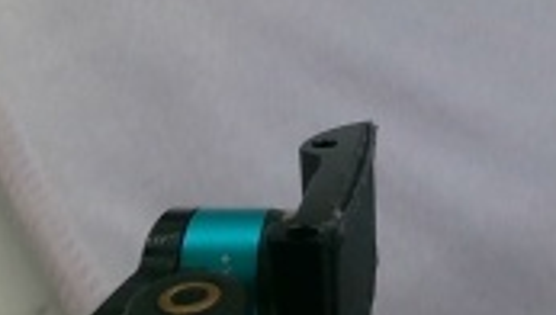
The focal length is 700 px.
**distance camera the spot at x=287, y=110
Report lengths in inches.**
6.3 in

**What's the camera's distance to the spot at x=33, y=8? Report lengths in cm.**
17.7 cm

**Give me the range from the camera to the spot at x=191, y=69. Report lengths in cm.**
16.7 cm

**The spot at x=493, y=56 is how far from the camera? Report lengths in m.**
0.174 m

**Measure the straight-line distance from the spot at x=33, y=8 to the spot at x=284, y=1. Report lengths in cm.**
5.8 cm

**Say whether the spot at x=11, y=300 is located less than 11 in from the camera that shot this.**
yes

